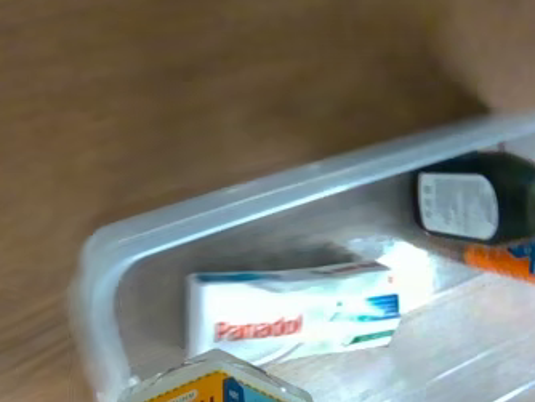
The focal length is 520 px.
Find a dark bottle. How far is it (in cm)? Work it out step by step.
Pixel: (489, 197)
Edges: (522, 159), (522, 237)
Apparent size = 237 - 159 = 78 px
True size ~ 4.0 cm
Depth = focal length * true size / apparent size = 520 * 4.0 / 78 = 26.7 cm
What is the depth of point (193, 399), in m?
0.09
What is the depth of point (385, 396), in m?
0.36
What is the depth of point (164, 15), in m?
0.25
